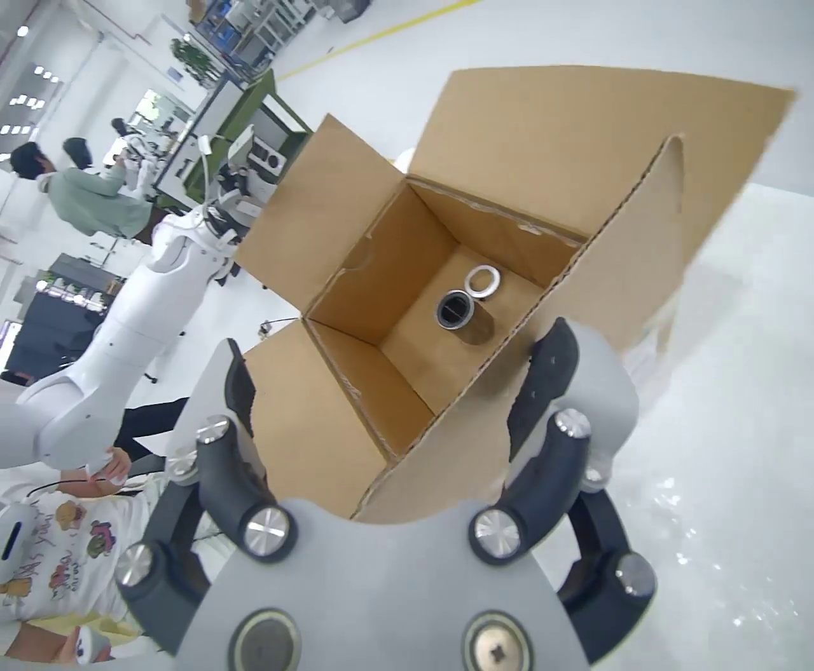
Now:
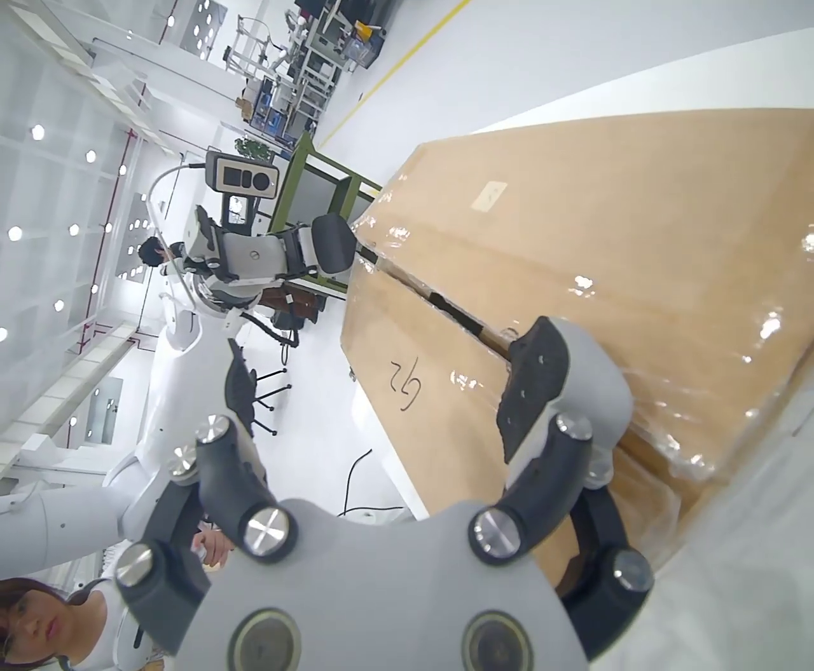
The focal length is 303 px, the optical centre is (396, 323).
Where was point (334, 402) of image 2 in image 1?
hidden
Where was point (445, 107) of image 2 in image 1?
[413, 99]
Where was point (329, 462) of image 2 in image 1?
hidden
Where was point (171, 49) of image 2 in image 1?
out of view
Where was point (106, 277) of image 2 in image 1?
out of view
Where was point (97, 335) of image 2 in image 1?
out of view
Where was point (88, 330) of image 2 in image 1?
out of view
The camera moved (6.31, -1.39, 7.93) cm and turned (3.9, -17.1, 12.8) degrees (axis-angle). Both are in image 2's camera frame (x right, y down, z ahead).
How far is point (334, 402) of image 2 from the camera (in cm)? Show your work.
In image 1: hidden, so can't triangulate
Estimated depth ≈ 220.7 cm
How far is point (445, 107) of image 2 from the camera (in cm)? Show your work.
In image 1: (413, 99)
Lens distortion: too large to triangulate
Estimated depth ≈ 188.4 cm
